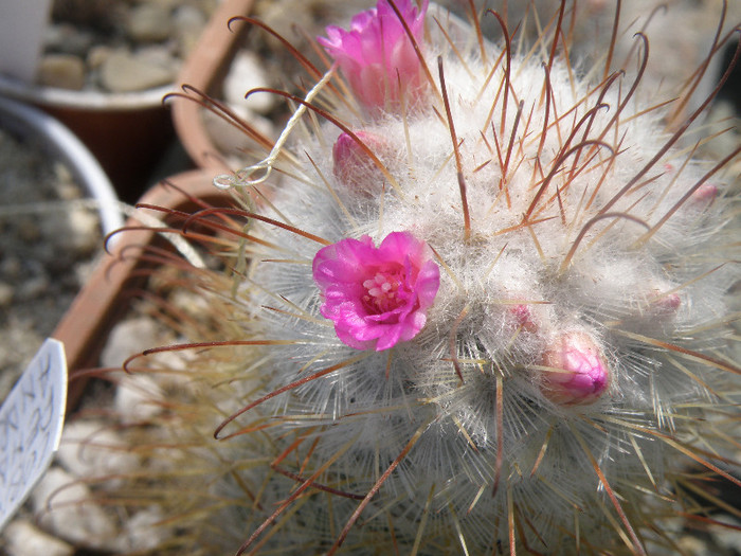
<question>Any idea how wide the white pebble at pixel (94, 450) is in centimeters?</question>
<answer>1.0 cm</answer>
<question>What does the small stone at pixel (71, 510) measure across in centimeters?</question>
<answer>1.3 cm</answer>
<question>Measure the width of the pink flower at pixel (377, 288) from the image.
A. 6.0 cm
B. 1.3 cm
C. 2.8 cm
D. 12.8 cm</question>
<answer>B</answer>
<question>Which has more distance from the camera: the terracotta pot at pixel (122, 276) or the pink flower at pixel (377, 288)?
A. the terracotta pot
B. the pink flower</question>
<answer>A</answer>
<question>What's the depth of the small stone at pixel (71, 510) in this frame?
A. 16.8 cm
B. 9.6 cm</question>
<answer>A</answer>
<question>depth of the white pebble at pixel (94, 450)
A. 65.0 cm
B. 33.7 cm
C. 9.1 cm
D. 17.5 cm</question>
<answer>D</answer>
